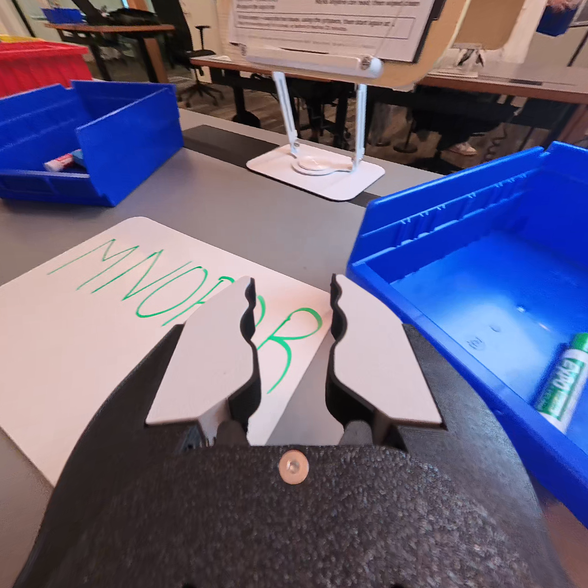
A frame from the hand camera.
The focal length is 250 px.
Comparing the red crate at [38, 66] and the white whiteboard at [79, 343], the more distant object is the red crate.
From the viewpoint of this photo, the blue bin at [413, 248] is 26.2 centimetres away.
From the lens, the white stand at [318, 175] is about 44.1 centimetres away.
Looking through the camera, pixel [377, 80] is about 29.6 centimetres away.
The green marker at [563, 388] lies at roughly 18.3 centimetres from the camera.
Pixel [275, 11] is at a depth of 32.4 centimetres.
